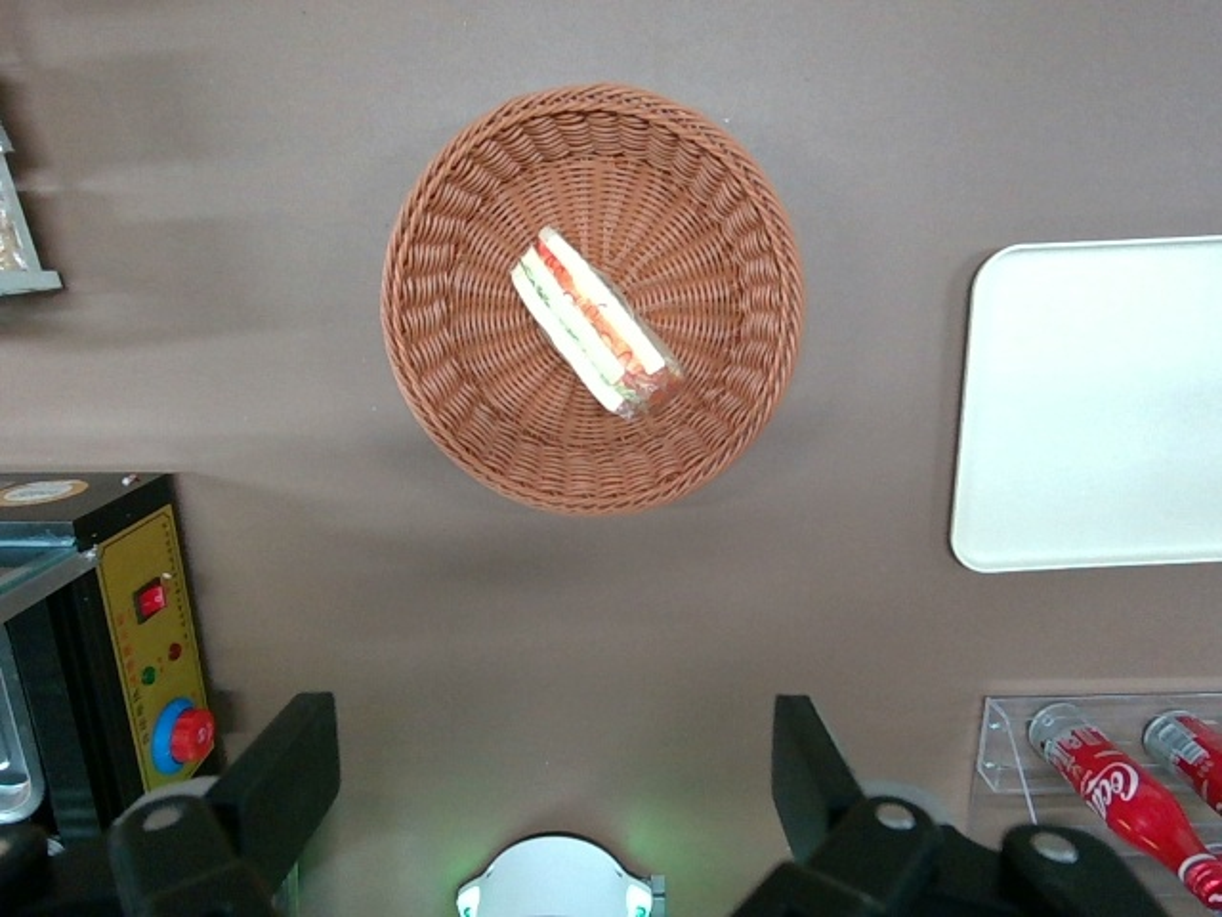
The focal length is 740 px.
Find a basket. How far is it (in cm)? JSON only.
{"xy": [642, 182], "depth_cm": 53.0}
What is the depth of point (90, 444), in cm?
59.4
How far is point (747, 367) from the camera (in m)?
0.548
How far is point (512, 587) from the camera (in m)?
0.633
